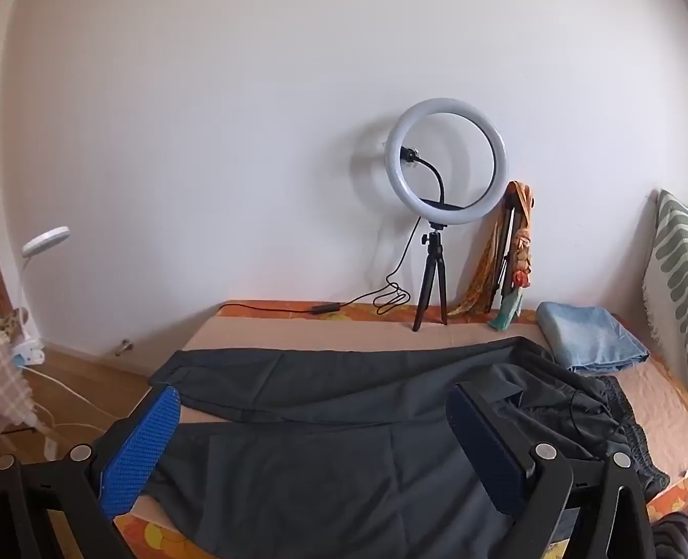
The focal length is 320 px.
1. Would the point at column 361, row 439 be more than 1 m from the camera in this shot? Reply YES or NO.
NO
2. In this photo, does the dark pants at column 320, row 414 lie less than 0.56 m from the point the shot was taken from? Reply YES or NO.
YES
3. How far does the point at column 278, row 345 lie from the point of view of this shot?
~0.614 m
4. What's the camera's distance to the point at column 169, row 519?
~0.256 m
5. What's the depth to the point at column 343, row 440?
~0.398 m
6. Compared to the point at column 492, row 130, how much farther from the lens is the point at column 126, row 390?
~0.376 m
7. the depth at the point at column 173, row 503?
~0.263 m
